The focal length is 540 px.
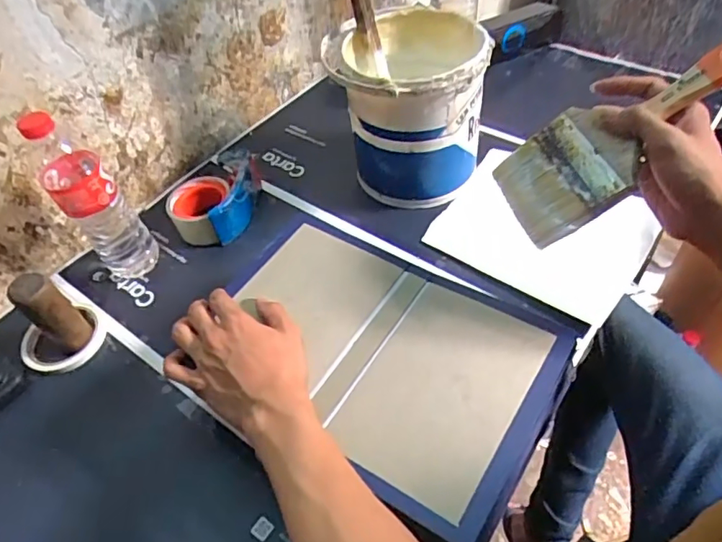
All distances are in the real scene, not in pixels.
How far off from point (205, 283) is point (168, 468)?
24.2cm

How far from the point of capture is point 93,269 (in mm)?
728

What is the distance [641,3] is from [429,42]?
1.055 metres

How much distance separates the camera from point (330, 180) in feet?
2.545

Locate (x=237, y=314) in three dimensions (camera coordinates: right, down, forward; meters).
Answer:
(-0.106, 0.038, 0.460)

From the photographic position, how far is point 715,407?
0.577 meters

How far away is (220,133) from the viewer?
0.866m

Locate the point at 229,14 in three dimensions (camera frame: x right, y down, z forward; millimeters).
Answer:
(-188, -369, 780)

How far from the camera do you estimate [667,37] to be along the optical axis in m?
1.432

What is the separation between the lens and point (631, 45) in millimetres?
1482

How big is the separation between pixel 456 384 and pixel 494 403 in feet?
0.115

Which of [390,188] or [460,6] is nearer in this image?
[390,188]

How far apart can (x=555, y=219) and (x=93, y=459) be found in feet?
1.676

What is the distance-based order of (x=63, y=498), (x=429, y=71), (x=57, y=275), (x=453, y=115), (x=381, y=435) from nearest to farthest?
(x=381, y=435)
(x=63, y=498)
(x=453, y=115)
(x=57, y=275)
(x=429, y=71)

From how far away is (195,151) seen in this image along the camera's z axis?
2.772 ft

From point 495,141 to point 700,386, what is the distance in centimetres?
44.5

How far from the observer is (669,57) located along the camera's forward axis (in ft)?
4.770

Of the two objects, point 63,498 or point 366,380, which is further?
point 63,498

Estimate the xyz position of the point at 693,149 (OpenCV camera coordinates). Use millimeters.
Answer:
(243, -89, 384)

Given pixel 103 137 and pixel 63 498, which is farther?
pixel 103 137

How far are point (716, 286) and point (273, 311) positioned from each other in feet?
3.354

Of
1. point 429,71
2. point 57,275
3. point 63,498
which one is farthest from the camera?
point 429,71

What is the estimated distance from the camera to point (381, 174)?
722 millimetres
